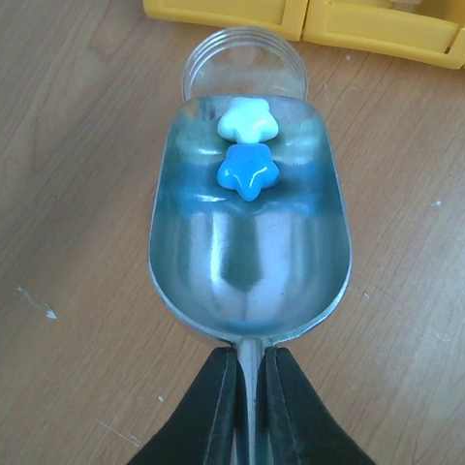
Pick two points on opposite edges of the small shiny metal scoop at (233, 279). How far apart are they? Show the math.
True size ≈ 5.3 cm
Edges: (153, 279), (348, 279)
Size in pixels = 348 - 153 = 195 px
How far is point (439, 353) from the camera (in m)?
0.285
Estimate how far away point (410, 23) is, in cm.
26.1
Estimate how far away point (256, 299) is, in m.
0.115
